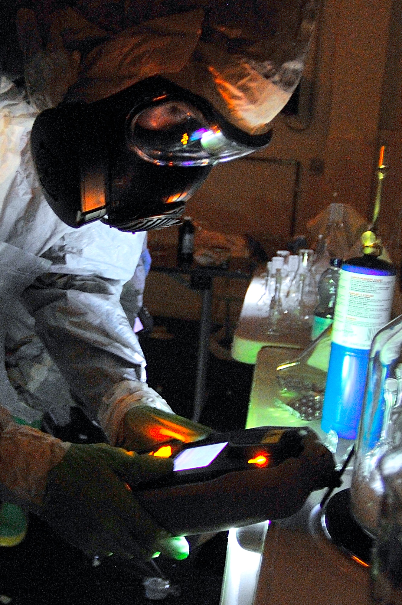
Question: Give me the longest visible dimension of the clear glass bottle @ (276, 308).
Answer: It comes to about 0.15m.

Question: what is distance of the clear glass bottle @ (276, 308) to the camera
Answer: It's 1.60m away.

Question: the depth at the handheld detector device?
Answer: Roughly 0.83m.

